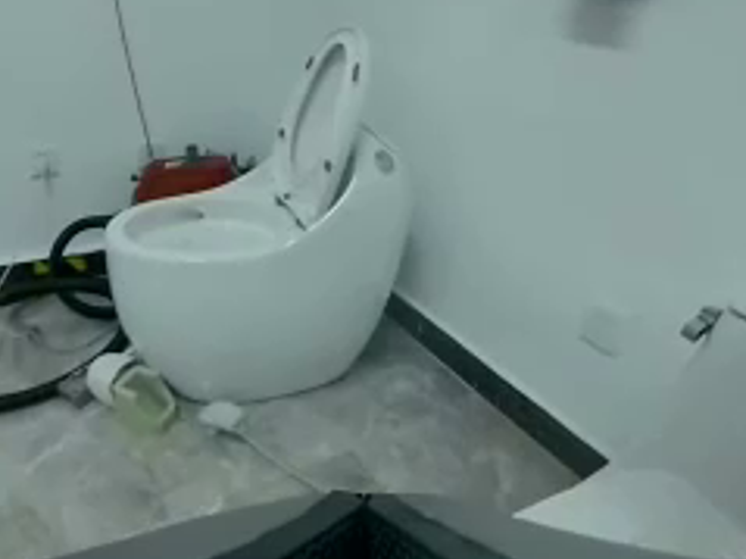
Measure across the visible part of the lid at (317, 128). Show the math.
Actual span ~ 42.8 cm
Endpoints: (296, 215), (343, 30)
Span in pixels = sqrt((343 - 296)**2 + (215 - 30)**2) = 191 px
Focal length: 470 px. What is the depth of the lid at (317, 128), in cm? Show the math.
Depth = focal length * actual span / span in pixels = 470 * 42.8 / 191 = 105.3 cm
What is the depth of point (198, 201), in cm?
118.8
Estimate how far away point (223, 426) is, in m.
0.947
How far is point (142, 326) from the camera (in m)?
0.935
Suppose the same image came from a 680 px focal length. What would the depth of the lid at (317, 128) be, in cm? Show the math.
Depth = focal length * actual span / span in pixels = 680 * 42.8 / 191 = 152.4 cm
